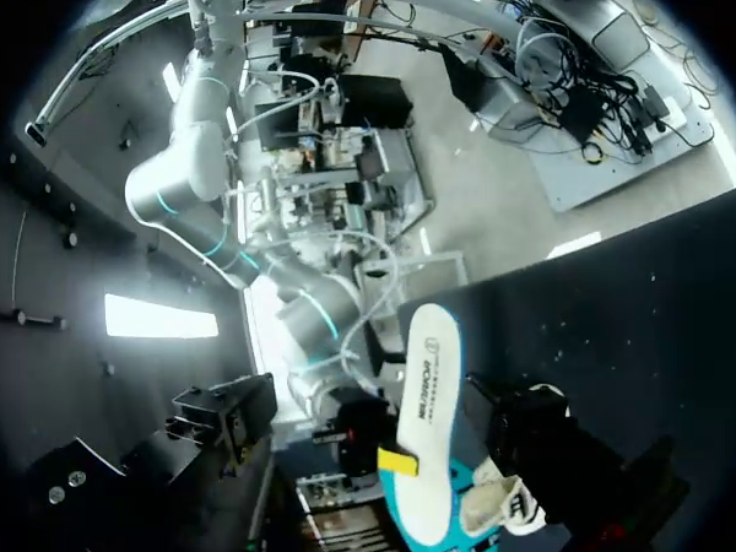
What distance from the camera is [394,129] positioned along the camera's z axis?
6.349ft

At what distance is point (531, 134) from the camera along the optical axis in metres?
0.759

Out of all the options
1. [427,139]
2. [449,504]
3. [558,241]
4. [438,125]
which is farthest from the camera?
[427,139]

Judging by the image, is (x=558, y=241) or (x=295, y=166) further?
(x=295, y=166)

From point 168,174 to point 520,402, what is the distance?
45.9 cm

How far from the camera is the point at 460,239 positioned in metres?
1.600

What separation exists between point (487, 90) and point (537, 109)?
193 millimetres

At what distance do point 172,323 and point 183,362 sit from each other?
1.787 metres

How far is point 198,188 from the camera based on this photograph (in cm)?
31.6

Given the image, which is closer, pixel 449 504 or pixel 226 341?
pixel 449 504

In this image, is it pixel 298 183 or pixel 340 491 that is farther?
pixel 340 491

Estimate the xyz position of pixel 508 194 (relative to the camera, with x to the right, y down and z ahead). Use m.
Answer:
(0.697, -0.414, 1.115)

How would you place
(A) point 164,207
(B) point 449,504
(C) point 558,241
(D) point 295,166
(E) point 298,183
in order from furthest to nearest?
(D) point 295,166 > (E) point 298,183 > (C) point 558,241 > (A) point 164,207 > (B) point 449,504

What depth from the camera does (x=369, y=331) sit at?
133.5 cm

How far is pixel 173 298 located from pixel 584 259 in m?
4.352

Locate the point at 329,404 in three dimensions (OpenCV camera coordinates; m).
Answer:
(-0.050, 0.164, 0.301)

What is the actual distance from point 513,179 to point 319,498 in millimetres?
4750

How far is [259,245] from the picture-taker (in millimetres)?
656

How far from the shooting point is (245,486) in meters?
2.915

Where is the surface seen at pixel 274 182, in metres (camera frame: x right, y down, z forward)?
(-0.685, -0.694, 1.731)

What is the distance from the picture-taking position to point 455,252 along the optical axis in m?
1.597

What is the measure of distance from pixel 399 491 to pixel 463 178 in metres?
1.591

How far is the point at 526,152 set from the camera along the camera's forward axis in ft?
2.770
